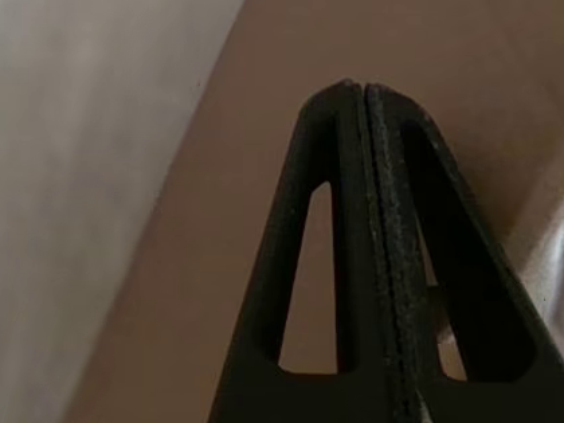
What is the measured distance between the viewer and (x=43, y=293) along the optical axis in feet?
0.916

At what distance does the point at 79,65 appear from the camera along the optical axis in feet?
0.797

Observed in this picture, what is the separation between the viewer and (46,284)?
0.278 metres

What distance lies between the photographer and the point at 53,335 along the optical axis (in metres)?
0.288

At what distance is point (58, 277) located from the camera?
278 millimetres

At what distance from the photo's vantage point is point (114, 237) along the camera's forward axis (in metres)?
0.276

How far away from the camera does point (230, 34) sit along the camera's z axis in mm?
246

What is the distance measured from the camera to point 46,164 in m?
0.256

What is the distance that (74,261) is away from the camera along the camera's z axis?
0.906 feet
